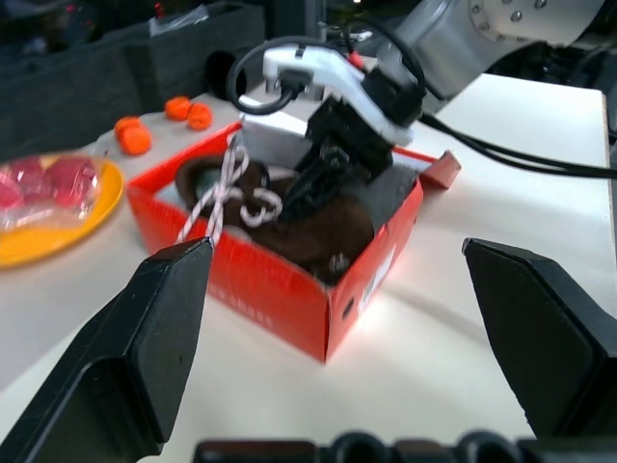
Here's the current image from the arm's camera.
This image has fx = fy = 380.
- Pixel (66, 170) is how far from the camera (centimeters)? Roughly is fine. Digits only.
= 40
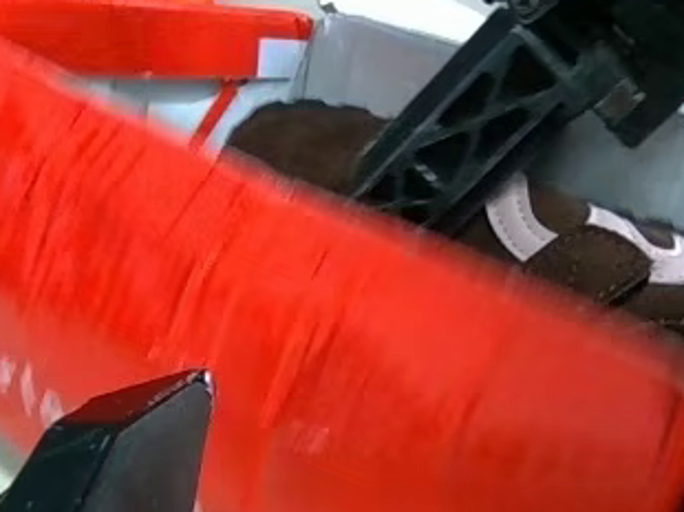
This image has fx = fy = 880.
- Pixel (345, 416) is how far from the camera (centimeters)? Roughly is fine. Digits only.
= 13
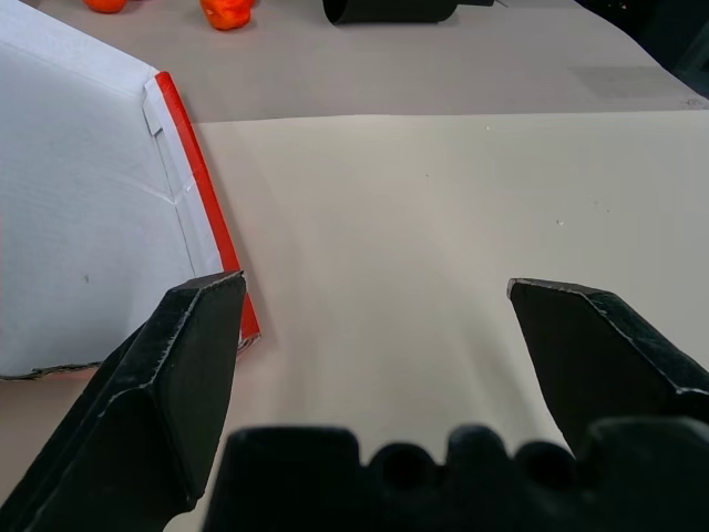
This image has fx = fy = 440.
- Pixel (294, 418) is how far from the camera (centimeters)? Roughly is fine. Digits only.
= 14
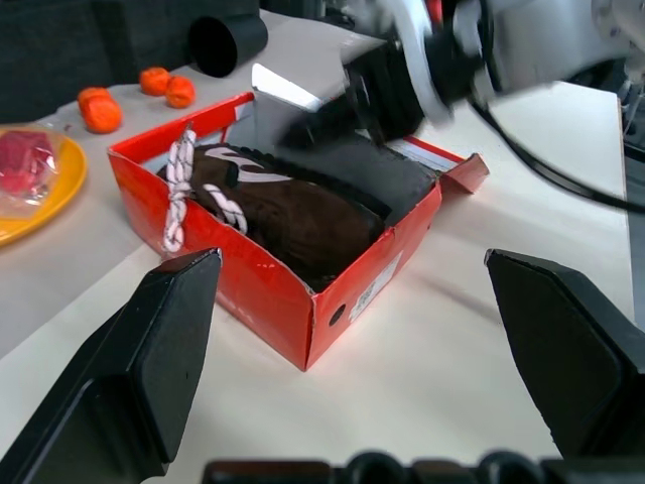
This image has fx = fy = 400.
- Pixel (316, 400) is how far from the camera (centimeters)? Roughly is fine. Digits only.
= 23
